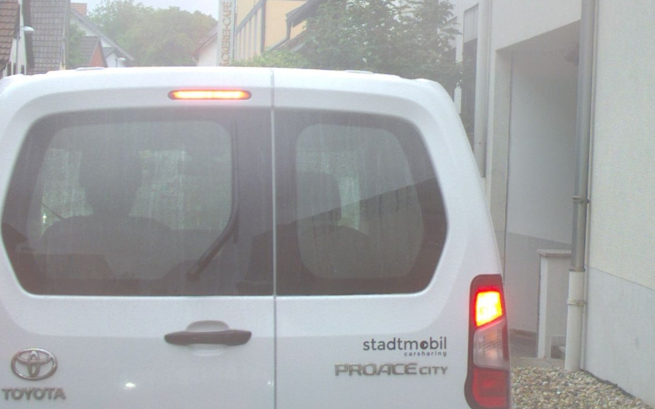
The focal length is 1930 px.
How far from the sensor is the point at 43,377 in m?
5.44

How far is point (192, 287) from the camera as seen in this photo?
18.2ft

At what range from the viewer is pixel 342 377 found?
549 centimetres

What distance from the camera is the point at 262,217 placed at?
18.1 feet

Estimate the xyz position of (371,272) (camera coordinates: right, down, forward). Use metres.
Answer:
(0.13, 0.19, 5.56)

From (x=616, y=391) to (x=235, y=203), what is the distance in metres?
7.61

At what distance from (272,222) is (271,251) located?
0.29ft

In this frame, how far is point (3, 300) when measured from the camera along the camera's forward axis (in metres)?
5.48

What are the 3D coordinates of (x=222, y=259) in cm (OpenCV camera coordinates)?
(-30, 16, 554)

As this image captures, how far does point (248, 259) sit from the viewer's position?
5.50 m

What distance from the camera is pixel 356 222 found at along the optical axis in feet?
18.4

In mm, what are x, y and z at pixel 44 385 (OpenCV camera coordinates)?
(-792, 504, 5462)

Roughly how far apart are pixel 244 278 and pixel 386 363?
47cm

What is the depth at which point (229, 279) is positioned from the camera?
5.50 m

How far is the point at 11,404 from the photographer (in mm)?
5466

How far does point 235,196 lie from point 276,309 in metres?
0.34

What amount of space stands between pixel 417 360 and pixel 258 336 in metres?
0.46

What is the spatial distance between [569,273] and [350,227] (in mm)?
10221
